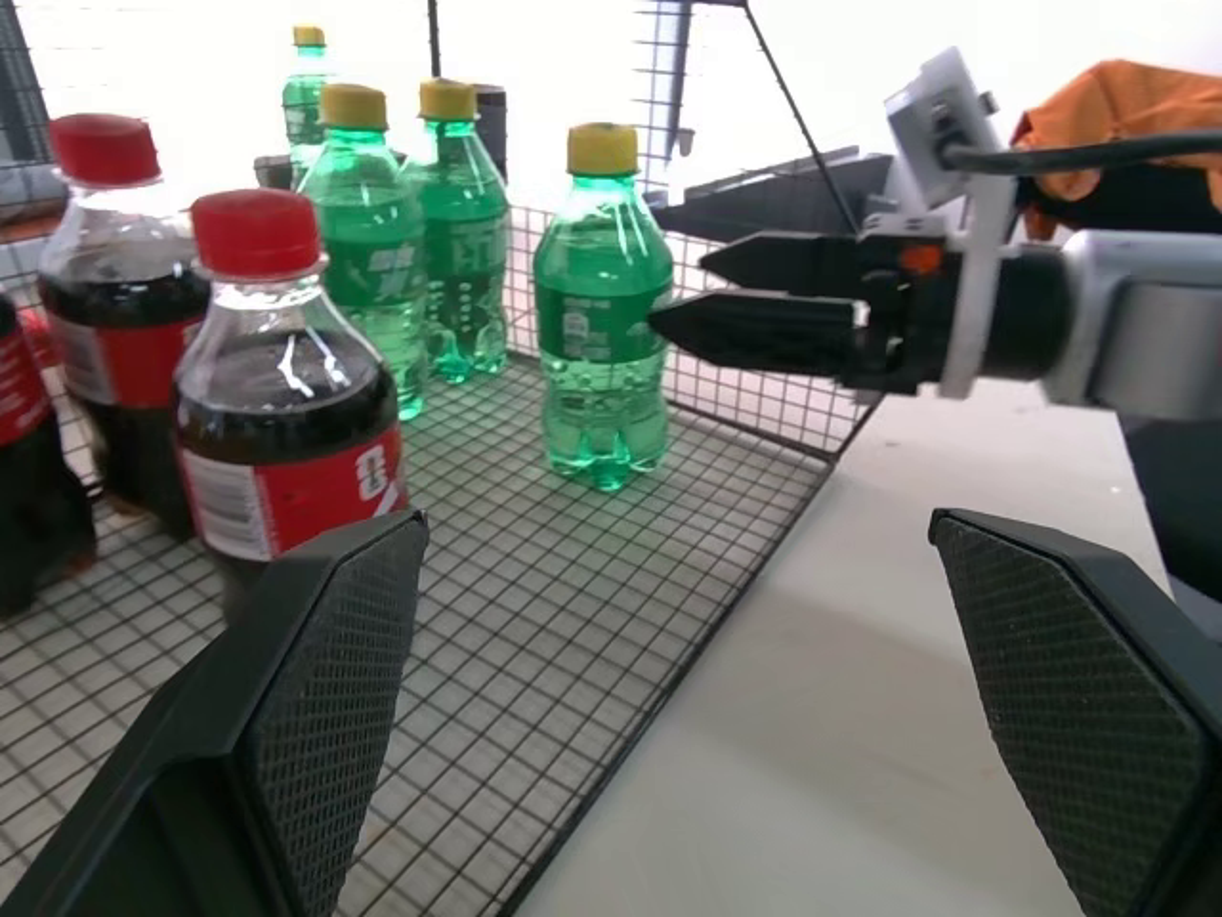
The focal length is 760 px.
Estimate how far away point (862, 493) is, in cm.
38.4
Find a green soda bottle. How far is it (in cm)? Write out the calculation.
Position in the image: (371, 220)
Edge pixels: (331, 84), (416, 415)
Size in pixels = √((416 - 331)² + (415 - 84)²) = 342 px
Actual size ≈ 16.4 cm
Depth = focal length · actual size / size in pixels = 760 · 16.4 / 342 = 36.4 cm
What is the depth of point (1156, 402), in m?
0.240
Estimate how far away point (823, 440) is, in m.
0.421
